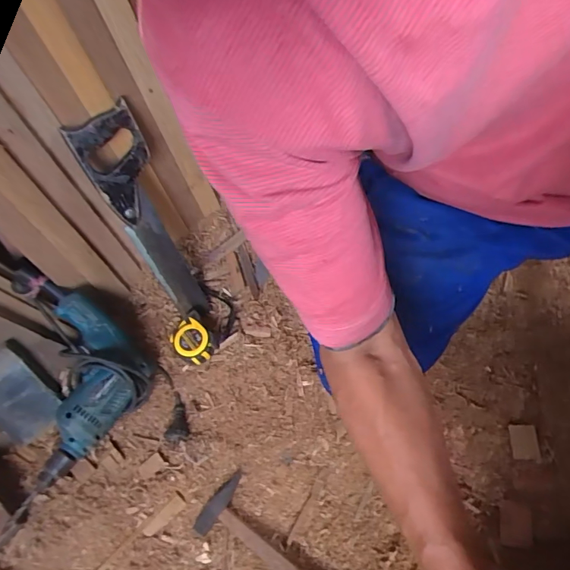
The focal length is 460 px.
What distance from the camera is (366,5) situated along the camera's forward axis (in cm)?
20.7

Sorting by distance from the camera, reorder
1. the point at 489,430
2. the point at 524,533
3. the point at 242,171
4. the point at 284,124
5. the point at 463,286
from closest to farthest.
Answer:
the point at 284,124
the point at 242,171
the point at 463,286
the point at 524,533
the point at 489,430

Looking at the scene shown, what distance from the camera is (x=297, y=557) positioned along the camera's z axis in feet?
2.023

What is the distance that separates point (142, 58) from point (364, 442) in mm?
541

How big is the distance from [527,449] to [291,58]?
67.5cm

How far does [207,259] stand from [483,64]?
62.1 cm

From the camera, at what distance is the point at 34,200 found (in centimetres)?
60.9

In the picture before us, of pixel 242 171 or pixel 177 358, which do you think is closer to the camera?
pixel 242 171

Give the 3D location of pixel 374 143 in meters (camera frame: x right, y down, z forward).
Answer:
(0.054, -0.085, 0.277)

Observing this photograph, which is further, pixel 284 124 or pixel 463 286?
pixel 463 286

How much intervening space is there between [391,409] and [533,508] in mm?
435

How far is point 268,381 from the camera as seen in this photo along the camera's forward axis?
2.391 ft

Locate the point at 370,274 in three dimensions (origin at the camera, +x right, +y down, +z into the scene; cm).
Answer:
(6.4, -0.8, 34.4)

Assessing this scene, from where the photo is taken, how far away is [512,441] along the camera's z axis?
685 millimetres

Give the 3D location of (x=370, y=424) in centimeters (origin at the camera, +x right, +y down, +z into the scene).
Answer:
(6.9, 11.2, 37.0)

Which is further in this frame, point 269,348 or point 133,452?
point 269,348

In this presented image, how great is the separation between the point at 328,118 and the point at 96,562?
635 mm

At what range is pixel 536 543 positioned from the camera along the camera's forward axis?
0.620 metres

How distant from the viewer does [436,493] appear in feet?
1.133

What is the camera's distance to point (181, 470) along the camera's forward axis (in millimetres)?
662

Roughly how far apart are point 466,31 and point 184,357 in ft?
1.985

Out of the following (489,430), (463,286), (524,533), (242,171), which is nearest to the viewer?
(242,171)

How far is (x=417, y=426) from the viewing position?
1.210ft
